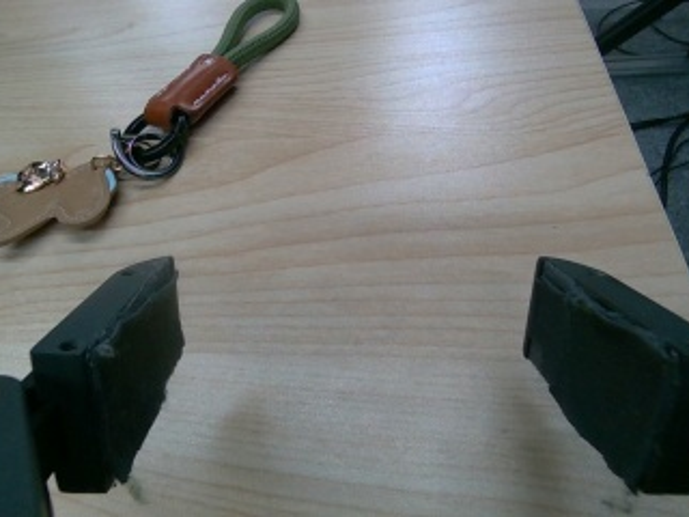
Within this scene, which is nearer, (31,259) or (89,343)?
(89,343)

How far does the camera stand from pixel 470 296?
127mm

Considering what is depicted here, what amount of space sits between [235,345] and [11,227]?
0.093 meters

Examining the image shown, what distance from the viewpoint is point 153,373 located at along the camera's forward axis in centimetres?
8.1

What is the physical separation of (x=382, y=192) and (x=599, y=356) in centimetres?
8.9

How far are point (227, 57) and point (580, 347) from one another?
17.3 centimetres

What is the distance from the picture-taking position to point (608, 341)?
73 mm

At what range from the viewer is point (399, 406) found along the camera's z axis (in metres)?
0.111

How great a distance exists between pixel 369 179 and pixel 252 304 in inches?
2.25

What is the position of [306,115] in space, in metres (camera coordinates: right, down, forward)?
(-0.015, -0.055, 0.179)

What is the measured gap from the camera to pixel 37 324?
13.2 centimetres

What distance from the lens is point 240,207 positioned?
0.153 meters

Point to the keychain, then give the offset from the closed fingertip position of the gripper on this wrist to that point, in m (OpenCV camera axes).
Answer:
(119, 151), offset (-0.081, -0.044, 0.047)

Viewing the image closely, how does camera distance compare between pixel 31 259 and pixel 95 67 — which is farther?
pixel 95 67

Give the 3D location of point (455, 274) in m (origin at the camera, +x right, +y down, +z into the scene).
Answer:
(0.030, 0.004, 0.131)

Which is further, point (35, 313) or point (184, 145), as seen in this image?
point (184, 145)

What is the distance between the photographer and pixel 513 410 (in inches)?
4.28

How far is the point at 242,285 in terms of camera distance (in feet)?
0.442
